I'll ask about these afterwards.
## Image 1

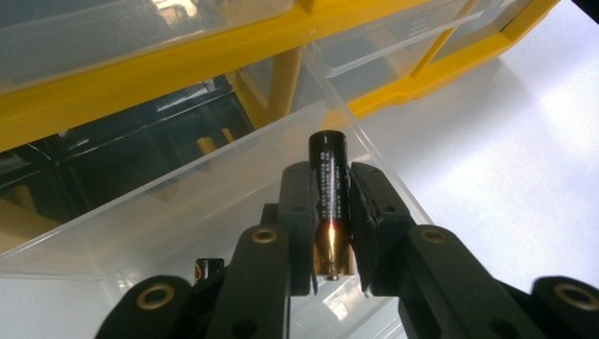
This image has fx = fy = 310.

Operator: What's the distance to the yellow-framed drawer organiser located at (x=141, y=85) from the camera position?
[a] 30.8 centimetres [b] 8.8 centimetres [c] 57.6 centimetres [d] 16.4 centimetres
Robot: [b] 8.8 centimetres
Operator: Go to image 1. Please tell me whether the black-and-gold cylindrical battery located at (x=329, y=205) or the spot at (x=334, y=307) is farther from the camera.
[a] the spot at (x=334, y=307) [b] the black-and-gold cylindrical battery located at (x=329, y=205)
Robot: [a] the spot at (x=334, y=307)
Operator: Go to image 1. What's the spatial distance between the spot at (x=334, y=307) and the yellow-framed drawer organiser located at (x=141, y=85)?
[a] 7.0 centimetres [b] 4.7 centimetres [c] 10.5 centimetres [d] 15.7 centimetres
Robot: [d] 15.7 centimetres
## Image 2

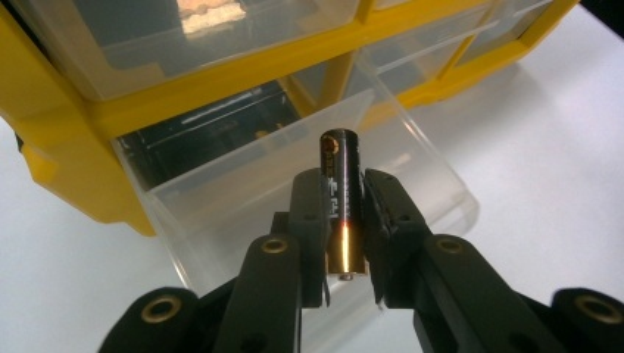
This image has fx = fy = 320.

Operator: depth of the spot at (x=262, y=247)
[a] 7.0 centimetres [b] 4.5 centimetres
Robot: [a] 7.0 centimetres
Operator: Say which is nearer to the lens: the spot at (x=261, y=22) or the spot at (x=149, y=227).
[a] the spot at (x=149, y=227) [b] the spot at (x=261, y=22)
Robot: [b] the spot at (x=261, y=22)
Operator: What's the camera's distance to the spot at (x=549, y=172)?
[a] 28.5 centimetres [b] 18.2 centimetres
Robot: [a] 28.5 centimetres
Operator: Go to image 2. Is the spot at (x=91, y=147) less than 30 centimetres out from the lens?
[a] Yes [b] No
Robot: [a] Yes
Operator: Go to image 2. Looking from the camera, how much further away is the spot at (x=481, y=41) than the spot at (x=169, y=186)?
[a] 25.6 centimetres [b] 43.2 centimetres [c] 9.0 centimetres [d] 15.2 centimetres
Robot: [d] 15.2 centimetres
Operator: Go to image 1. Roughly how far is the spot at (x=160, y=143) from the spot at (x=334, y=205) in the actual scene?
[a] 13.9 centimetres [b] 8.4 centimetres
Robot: [a] 13.9 centimetres
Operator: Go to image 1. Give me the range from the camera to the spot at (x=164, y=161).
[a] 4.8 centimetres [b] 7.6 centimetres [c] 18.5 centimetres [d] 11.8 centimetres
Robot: [c] 18.5 centimetres
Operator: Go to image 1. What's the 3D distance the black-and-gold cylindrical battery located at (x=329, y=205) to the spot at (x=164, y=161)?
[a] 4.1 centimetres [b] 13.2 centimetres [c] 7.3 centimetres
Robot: [b] 13.2 centimetres
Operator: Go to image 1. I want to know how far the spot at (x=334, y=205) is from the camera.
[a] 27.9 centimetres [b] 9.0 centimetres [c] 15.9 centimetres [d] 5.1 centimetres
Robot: [b] 9.0 centimetres
